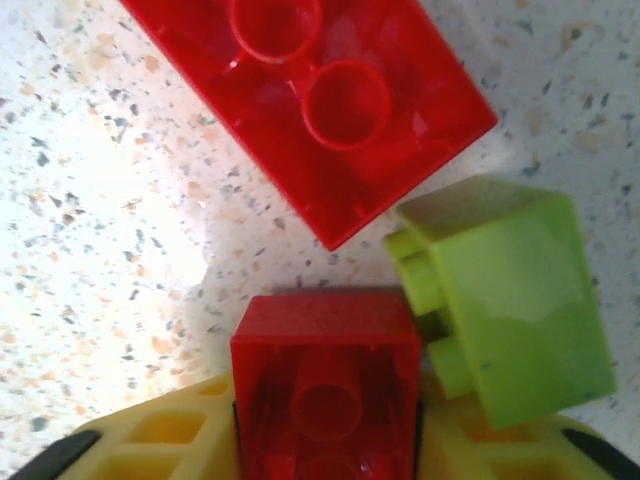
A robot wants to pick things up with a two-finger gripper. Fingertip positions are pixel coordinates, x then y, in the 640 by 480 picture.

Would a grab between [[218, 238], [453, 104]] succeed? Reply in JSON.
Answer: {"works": false, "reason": "slips"}

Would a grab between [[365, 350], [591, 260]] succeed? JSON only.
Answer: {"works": true}

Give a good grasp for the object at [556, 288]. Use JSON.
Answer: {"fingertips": [[352, 333], [588, 225]]}

